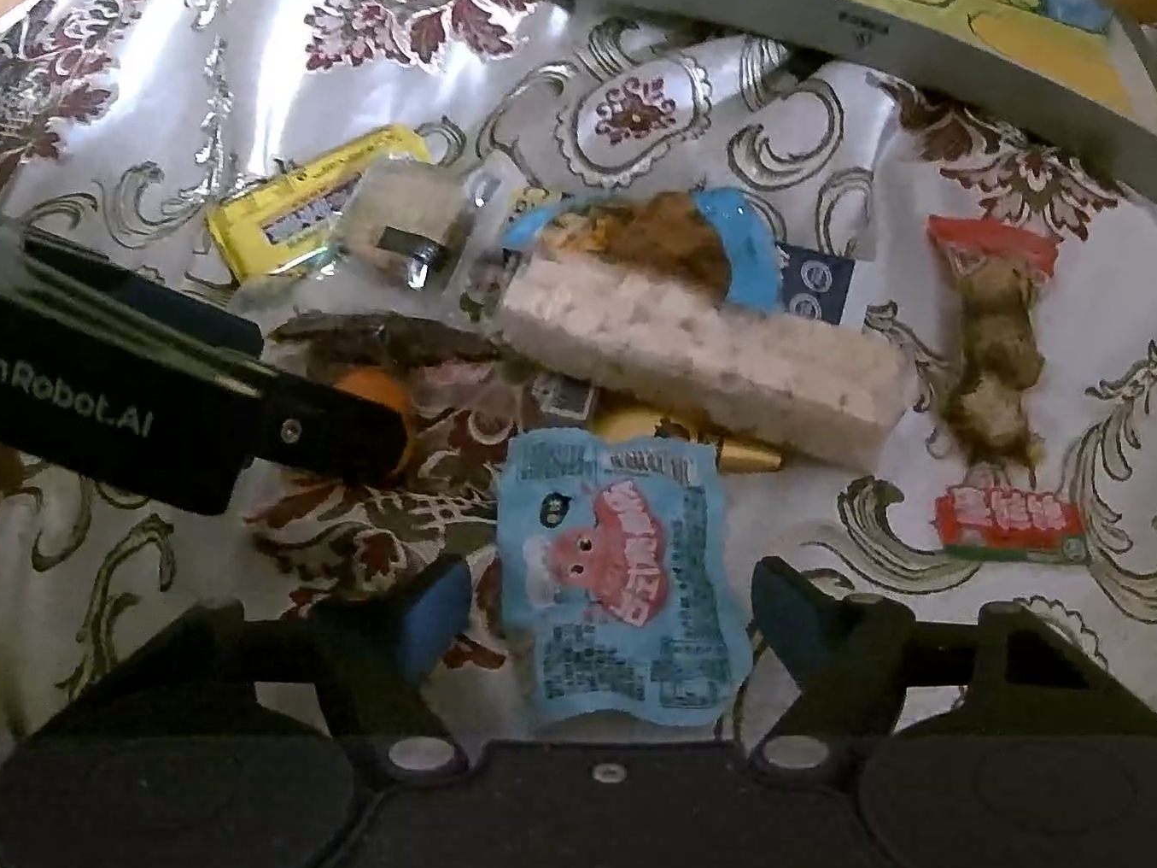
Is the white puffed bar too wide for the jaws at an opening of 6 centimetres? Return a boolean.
False
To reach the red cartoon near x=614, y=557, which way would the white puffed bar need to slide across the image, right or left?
left
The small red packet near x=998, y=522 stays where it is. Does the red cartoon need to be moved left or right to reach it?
right
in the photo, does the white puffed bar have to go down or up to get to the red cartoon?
down
